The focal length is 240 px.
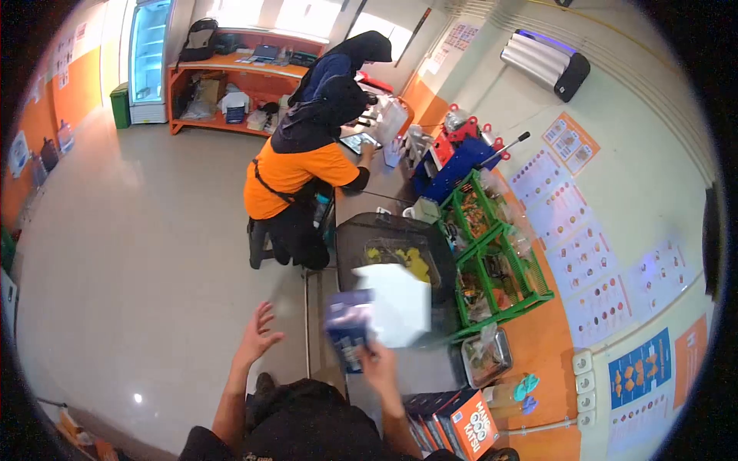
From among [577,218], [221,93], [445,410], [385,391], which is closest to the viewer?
[385,391]

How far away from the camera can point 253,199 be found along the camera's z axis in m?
1.061

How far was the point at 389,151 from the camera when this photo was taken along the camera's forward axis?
1.258 m

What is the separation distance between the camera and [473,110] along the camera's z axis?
4.063 feet

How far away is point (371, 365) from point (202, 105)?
2738mm

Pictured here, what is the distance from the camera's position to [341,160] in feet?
2.998

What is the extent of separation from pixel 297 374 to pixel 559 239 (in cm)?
147.4

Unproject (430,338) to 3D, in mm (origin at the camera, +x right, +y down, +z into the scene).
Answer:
(275, 384, 840)

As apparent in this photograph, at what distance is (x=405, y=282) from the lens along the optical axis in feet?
1.689

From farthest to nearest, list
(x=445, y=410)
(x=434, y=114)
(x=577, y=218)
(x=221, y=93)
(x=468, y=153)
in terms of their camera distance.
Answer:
(x=221, y=93) → (x=434, y=114) → (x=468, y=153) → (x=577, y=218) → (x=445, y=410)

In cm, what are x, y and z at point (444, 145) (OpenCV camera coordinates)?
(39.6, -44.7, 99.8)

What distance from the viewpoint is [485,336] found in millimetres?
737

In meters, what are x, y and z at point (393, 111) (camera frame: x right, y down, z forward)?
(0.204, -0.801, 1.299)

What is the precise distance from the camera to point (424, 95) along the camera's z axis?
65.09 inches

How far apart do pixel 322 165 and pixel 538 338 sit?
126.6 centimetres

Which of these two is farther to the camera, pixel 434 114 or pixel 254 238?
pixel 434 114

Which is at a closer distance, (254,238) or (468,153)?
(468,153)

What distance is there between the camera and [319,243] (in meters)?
1.549

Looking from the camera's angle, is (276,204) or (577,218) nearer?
(577,218)

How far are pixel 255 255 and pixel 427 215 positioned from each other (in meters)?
1.070

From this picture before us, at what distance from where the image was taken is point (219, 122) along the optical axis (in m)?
1.850

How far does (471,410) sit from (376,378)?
251 millimetres

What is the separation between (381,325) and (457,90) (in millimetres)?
1679
